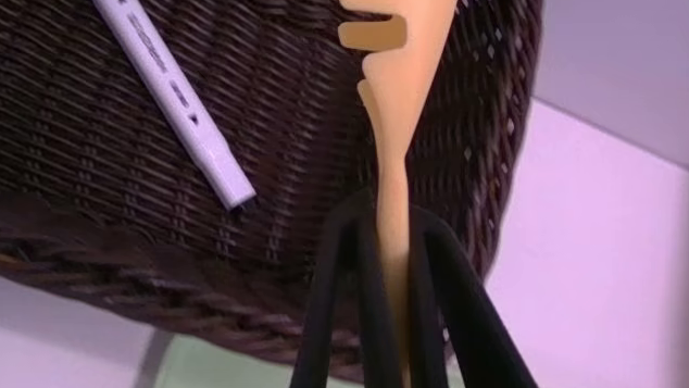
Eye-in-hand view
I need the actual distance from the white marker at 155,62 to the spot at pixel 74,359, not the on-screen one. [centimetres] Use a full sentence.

The white marker at 155,62 and the spot at pixel 74,359 are 13.3 centimetres apart.

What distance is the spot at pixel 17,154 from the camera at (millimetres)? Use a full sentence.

The camera sees the spot at pixel 17,154 at a depth of 293 millimetres.

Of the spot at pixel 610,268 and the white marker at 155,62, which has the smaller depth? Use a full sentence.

Checking the spot at pixel 610,268 against the white marker at 155,62, the one with less depth is the white marker at 155,62.

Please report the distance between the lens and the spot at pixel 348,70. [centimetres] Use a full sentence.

Relative to the camera, the spot at pixel 348,70 sits at a depth of 36.9 centimetres.

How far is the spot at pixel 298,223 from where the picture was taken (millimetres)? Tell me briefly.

The depth of the spot at pixel 298,223 is 332 millimetres.

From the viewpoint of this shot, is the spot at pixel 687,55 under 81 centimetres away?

yes

